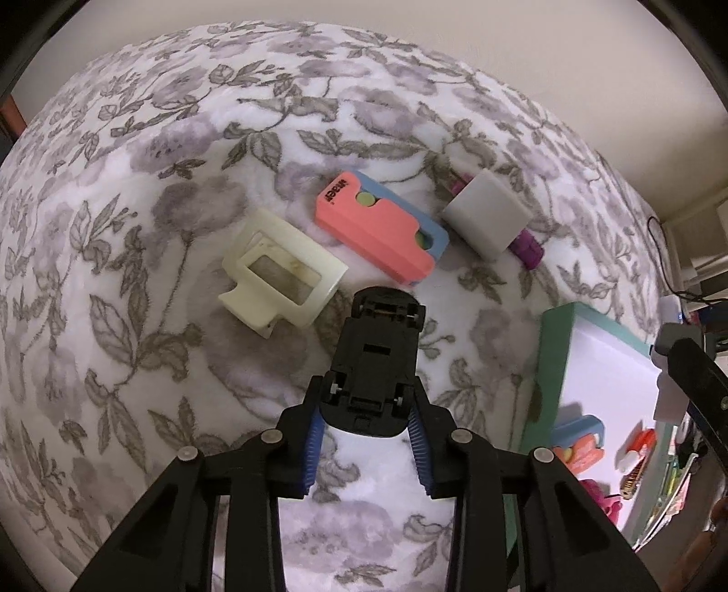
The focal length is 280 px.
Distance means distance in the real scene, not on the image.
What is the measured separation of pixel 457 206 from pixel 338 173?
0.075 metres

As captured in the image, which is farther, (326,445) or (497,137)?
(497,137)

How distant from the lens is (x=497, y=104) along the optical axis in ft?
0.713

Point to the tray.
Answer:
(553,360)

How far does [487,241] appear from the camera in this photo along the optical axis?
14.5 centimetres

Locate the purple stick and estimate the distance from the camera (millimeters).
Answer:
(528, 244), 165 millimeters

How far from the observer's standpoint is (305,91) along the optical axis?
0.570 ft

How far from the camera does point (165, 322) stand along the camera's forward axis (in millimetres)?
124

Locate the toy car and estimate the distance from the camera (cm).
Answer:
[378,360], 10.8 cm

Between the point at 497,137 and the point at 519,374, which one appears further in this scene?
the point at 497,137

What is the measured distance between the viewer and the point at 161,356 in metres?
0.120

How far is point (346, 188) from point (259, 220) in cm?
4.9

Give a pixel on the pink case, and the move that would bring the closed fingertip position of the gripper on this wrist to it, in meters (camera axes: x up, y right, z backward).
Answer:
[380, 232], offset (0.074, 0.009, -0.004)

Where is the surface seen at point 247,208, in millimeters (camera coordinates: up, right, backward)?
(60, -67, -145)

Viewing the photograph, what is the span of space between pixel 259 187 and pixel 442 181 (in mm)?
121

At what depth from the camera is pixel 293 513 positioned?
0.116m

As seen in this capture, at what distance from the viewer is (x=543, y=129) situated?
22.8cm

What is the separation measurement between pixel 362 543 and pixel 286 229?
169 millimetres

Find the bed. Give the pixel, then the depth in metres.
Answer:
(137, 228), 0.129 metres

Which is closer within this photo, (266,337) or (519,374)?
(266,337)

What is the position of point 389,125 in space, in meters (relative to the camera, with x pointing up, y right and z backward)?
(0.135, 0.019, -0.170)

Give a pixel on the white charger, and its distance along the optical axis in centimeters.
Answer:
(487,216), 14.2 centimeters

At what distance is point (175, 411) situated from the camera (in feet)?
0.379
